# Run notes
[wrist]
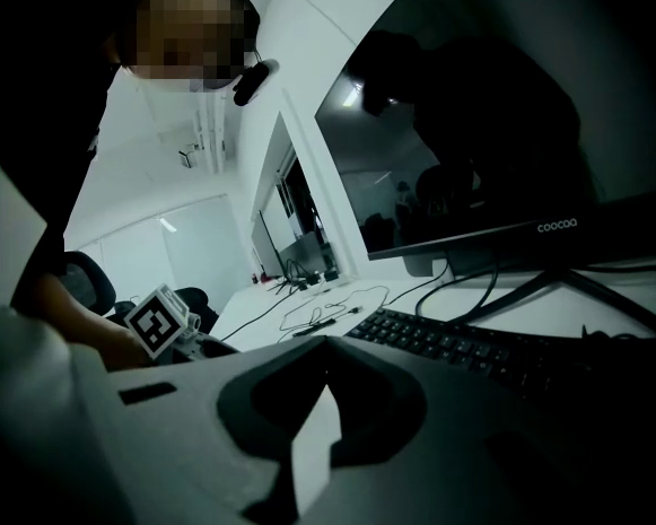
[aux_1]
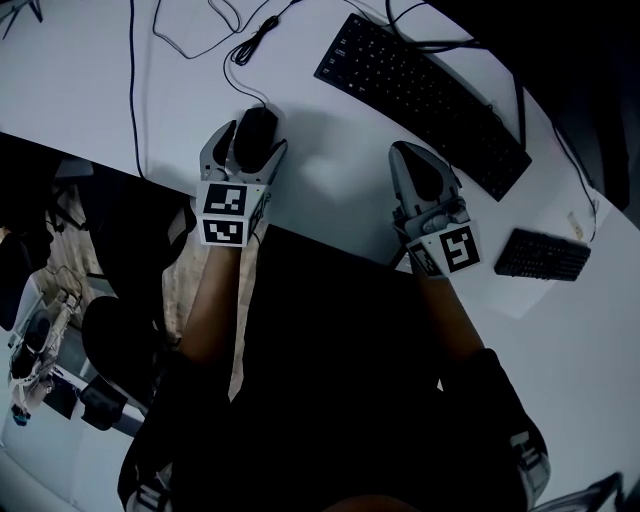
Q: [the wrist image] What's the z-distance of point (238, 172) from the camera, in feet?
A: 8
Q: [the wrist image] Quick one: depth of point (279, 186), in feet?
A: 5
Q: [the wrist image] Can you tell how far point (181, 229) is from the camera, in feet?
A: 7
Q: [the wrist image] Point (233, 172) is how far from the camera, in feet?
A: 8
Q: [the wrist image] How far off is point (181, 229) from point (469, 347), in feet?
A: 11
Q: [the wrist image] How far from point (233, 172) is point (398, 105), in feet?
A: 11
